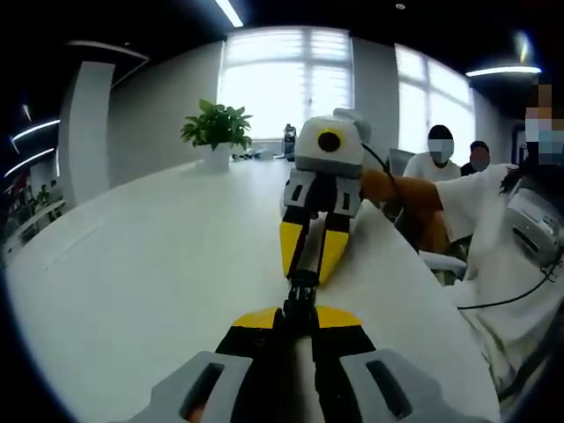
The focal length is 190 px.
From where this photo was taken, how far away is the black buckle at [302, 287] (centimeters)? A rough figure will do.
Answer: Roughly 14 cm
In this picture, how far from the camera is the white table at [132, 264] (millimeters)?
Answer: Roughly 153 mm
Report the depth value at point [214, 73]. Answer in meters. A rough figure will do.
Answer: Roughly 1.68 m
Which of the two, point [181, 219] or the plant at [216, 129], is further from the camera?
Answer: The plant at [216, 129]
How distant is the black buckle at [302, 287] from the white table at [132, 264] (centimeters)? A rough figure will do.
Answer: Roughly 19 cm
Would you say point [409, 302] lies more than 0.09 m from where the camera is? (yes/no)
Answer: Yes
